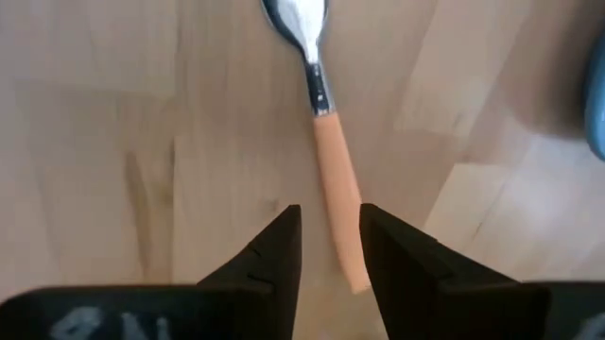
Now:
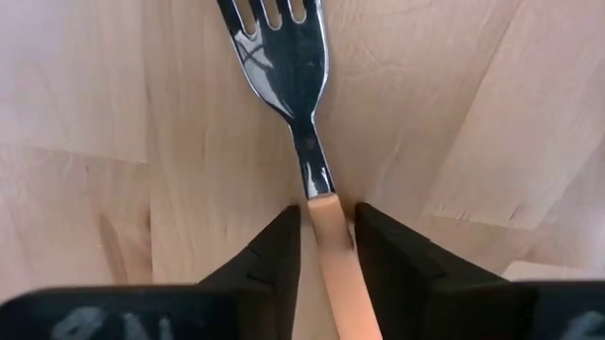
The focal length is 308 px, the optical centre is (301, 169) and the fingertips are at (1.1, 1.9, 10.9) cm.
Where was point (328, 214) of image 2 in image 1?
[330, 131]
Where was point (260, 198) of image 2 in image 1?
[271, 128]
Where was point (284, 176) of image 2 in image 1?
[292, 106]
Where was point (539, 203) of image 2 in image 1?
[470, 111]
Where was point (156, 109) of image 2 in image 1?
[187, 43]
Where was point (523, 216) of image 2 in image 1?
[460, 124]
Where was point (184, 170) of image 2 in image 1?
[208, 102]
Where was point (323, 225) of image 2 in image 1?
[326, 142]
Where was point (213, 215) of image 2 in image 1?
[231, 147]
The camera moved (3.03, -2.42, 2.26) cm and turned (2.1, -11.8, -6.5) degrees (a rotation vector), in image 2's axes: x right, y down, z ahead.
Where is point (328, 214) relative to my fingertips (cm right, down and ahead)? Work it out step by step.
In image 1: (330, 131)
Lens distortion: small
Corrected for the turn = (330, 131) rotated by (-2.1, 11.8, 6.5) degrees = (400, 148)
Shift in x = 400 - 328 = 72 px
Pixels from centre = 400 - 301 = 99 px
Depth = (focal length * move right - pixels from centre * move ahead) / shift = (308 * 3.03 - 99 * 2.26) / 72 = (933.24 - 223.74) / 72 = 709.5 / 72 = 9.9 cm
Right of the camera = (x - centre x) * depth / focal length = (328 - 301) * 9.9 / 308 = 0.9 cm
Down from the camera = (y - centre y) * depth / focal length = (214 - 169) * 9.9 / 308 = 1.4 cm
Offset = (right, down, depth) - fingertips = (0.9, 1.4, 9.9) - (1.1, 1.9, 10.9) = (-0.2, -0.5, -1.0) cm
Between the fingers? yes
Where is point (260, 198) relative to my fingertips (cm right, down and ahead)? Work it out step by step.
In image 1: (271, 128)
Lens distortion: small
Corrected for the turn = (271, 128) rotated by (-2.1, 11.8, 6.5) degrees = (339, 140)
Shift in x = 339 - 260 = 79 px
Pixels from centre = 339 - 301 = 38 px
Depth = (focal length * move right - pixels from centre * move ahead) / shift = (308 * 3.03 - 38 * 2.26) / 79 = (933.24 - 85.88) / 79 = 847.36 / 79 = 10.7 cm
Right of the camera = (x - centre x) * depth / focal length = (260 - 301) * 10.7 / 308 = -1.4 cm
Down from the camera = (y - centre y) * depth / focal length = (198 - 169) * 10.7 / 308 = 1.0 cm
Offset = (right, down, depth) - fingertips = (-1.4, 1.0, 10.7) - (1.1, 1.9, 10.9) = (-2.5, -0.9, -0.2) cm
Between the fingers? maybe
